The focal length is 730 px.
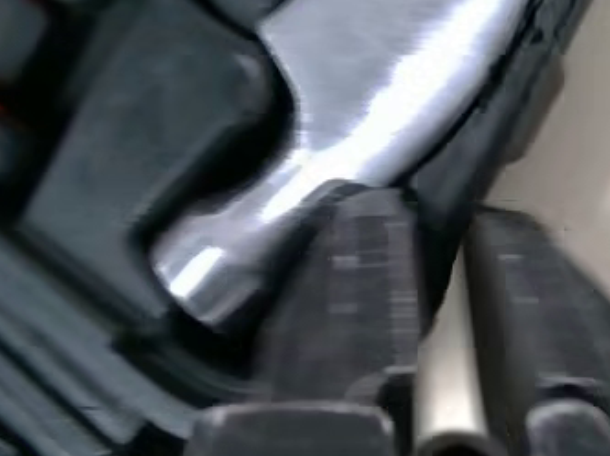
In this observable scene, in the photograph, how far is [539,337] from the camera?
59 mm

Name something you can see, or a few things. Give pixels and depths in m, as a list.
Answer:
- hammer (389, 92): 0.089 m

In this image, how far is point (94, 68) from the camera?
3.83 inches

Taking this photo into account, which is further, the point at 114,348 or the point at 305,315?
the point at 114,348

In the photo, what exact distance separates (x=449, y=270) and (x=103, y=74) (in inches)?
2.03

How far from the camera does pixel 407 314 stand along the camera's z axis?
63 millimetres

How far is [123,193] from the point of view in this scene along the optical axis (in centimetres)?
9.5

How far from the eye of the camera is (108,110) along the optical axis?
9.6cm

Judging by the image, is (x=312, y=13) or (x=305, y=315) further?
(x=312, y=13)

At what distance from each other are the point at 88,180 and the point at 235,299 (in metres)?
0.025

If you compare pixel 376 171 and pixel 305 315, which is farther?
pixel 376 171

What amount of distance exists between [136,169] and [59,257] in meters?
0.017

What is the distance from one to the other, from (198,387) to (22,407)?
26 mm

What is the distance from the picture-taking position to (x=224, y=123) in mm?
92

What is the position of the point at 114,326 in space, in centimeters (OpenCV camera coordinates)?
(-2.4, 1.2, 9.5)

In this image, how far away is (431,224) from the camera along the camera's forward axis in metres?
0.088

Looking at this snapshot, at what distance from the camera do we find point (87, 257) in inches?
3.86

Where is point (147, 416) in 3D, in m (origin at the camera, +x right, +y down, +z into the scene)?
(-0.019, 0.023, 0.090)
